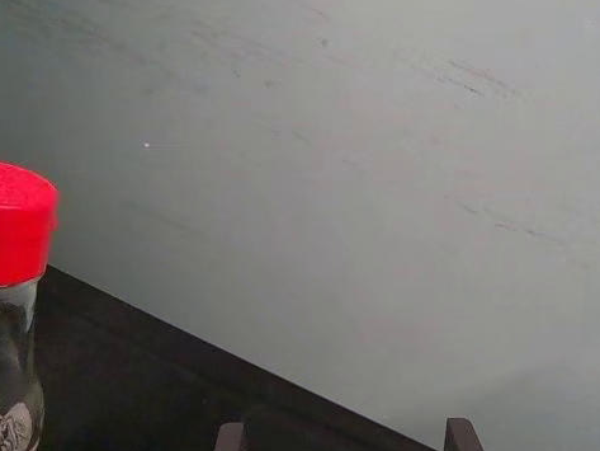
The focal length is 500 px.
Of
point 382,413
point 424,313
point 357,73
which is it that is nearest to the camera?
point 357,73

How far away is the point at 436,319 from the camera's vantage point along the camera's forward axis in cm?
65.2

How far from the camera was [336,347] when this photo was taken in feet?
2.279

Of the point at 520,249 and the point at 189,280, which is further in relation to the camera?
the point at 189,280

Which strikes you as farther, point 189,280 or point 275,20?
point 189,280

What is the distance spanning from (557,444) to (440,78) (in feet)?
1.681

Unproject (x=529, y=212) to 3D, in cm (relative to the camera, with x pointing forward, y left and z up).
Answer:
(59.3, -27.6, 1.5)

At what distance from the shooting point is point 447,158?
599 millimetres

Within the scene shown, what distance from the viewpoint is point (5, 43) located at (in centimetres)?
68.6

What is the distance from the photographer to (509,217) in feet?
1.969

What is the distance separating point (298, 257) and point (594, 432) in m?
0.462

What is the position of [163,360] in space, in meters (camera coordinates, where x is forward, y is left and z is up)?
(0.352, 0.097, -0.096)

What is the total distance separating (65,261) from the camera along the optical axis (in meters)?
0.753

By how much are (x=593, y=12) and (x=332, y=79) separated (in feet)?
0.939

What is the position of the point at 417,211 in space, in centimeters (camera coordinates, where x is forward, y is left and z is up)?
(62.2, -14.7, 1.7)

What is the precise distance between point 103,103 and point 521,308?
609 millimetres

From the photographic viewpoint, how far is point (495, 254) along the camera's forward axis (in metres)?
0.615

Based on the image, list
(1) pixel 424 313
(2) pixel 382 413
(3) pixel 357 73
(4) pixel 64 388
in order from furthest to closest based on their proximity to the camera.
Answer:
(2) pixel 382 413 → (1) pixel 424 313 → (3) pixel 357 73 → (4) pixel 64 388

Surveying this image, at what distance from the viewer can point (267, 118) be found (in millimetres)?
635

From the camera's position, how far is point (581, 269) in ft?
1.956

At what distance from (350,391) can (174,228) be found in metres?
0.343

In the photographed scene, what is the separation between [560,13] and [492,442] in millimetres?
551

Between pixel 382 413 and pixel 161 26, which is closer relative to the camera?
pixel 161 26
